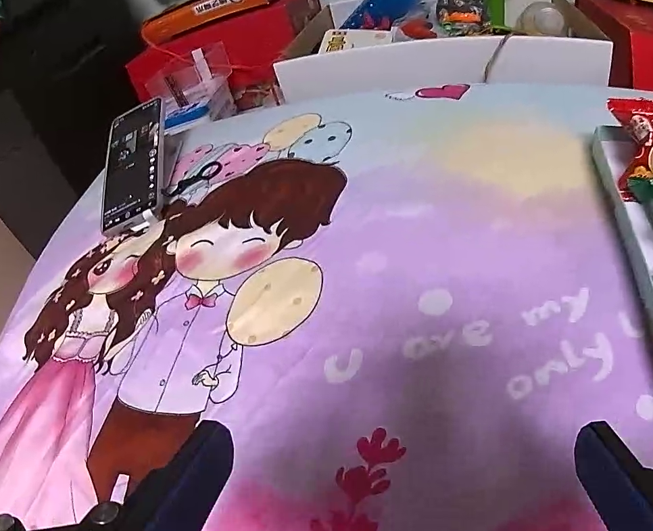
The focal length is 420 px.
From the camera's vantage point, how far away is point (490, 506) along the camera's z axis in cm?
15.0

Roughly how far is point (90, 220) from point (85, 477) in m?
0.299

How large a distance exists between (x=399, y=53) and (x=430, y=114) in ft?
0.404

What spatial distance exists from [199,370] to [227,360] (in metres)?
0.021

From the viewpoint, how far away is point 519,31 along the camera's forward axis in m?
0.503

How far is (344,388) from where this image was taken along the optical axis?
0.694 ft

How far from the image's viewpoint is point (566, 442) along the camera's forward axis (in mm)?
156

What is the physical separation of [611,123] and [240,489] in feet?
1.355

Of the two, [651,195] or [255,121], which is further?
[255,121]

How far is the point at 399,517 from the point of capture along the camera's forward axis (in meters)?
0.160

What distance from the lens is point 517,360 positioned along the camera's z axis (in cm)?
19.2

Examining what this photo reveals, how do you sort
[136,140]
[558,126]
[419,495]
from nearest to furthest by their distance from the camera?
[419,495] < [558,126] < [136,140]

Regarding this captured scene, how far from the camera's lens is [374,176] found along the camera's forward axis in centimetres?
32.3

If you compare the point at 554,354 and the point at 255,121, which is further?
the point at 255,121

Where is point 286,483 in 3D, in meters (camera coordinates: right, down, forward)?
(-0.023, 0.106, 0.186)

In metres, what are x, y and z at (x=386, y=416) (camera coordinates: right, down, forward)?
(0.028, 0.075, 0.195)

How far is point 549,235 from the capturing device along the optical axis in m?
0.239

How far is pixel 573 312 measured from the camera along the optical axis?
0.199 meters

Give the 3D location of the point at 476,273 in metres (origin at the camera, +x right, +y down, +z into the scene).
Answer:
(0.088, 0.004, 0.235)

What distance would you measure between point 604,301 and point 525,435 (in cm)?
9.5

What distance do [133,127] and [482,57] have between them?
0.403m

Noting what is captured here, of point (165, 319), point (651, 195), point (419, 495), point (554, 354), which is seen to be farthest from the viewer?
point (165, 319)

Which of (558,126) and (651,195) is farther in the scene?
(558,126)
